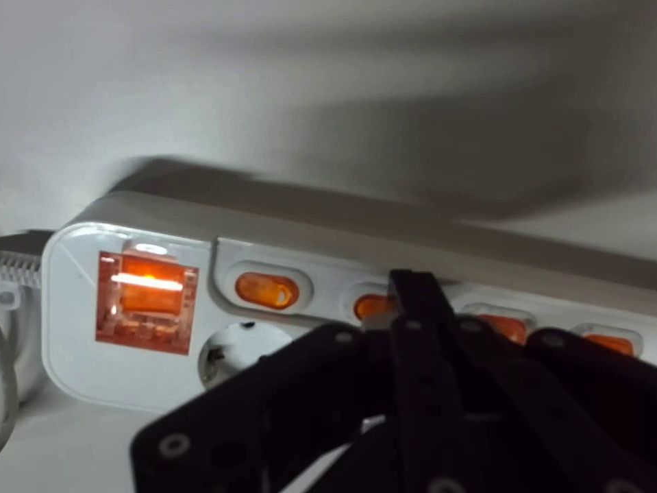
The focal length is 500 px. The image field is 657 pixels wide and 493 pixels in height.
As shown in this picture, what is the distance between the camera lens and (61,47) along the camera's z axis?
0.174 m

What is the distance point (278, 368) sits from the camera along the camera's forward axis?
10.7cm

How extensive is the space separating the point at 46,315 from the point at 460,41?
17.2 cm

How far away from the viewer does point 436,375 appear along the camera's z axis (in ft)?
0.327

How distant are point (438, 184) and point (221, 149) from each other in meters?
0.085

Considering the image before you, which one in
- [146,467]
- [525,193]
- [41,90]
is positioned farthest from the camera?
[525,193]

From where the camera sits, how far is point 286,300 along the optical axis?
17.3 cm

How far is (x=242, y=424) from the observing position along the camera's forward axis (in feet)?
0.297

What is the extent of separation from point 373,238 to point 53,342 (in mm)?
122

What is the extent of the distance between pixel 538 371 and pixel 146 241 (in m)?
0.121

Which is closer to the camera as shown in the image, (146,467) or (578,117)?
(146,467)

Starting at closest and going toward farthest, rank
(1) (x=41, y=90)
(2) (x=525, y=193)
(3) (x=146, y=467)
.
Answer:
(3) (x=146, y=467)
(1) (x=41, y=90)
(2) (x=525, y=193)

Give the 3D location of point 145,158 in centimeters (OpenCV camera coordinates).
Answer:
(-6.9, -3.4, 19.0)

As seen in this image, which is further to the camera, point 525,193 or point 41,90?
point 525,193

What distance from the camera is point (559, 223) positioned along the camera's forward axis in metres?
0.205

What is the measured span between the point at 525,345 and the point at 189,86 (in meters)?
0.140

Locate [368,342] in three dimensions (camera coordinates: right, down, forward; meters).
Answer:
(0.010, 0.024, 0.128)

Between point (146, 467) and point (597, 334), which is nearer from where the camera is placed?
point (146, 467)

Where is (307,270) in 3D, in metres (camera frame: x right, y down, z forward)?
(-0.007, 0.008, 0.173)

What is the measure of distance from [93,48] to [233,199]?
0.071 meters

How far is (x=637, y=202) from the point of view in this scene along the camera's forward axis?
20.3 centimetres

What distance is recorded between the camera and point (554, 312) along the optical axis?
0.183 meters

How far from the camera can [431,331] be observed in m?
0.127
